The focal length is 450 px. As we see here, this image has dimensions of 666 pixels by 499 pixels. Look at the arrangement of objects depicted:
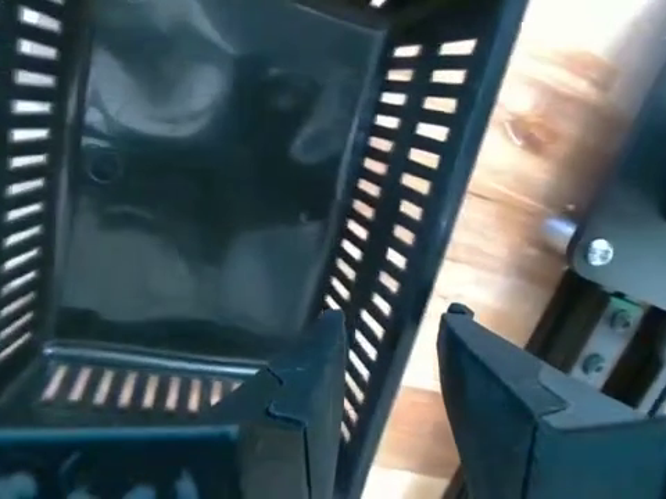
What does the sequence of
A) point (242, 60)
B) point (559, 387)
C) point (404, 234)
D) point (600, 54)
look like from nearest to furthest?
point (559, 387) → point (404, 234) → point (242, 60) → point (600, 54)

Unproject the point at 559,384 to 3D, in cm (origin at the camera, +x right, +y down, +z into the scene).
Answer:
(3.5, 2.1, 6.7)

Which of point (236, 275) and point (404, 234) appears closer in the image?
point (404, 234)

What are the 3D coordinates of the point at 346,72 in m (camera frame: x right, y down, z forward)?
(0.004, -0.059, 0.149)

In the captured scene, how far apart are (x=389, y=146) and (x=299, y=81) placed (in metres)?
0.037

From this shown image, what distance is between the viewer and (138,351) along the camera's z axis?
165 mm

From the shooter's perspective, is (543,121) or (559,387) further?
(543,121)

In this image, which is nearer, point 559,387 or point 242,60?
point 559,387

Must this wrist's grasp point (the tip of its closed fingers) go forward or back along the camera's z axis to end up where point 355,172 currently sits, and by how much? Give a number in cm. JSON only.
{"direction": "forward", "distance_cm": 4.9}

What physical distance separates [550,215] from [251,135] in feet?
0.403

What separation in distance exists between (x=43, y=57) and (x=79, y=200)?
0.042 m

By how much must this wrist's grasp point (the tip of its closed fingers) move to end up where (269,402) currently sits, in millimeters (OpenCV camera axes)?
(-24, 2, -46)

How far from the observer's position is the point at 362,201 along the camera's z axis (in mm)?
151

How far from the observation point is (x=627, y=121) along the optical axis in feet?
0.570

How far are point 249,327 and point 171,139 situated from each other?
0.073 m

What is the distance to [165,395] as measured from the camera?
160mm

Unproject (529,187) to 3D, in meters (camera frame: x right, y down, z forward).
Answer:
(0.078, -0.025, 0.176)

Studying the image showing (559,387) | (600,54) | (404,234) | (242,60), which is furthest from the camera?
(600,54)

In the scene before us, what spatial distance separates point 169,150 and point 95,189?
27 millimetres

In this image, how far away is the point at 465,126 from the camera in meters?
0.100

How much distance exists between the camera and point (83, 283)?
0.153 m

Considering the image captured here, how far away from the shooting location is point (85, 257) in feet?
0.495

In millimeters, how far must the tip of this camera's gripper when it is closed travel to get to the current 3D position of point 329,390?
40

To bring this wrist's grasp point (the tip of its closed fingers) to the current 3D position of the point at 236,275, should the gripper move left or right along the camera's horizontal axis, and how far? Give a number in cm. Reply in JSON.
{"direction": "left", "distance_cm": 4.9}

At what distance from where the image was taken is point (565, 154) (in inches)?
6.83

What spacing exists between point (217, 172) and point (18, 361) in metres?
0.085

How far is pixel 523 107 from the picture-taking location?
16.4cm
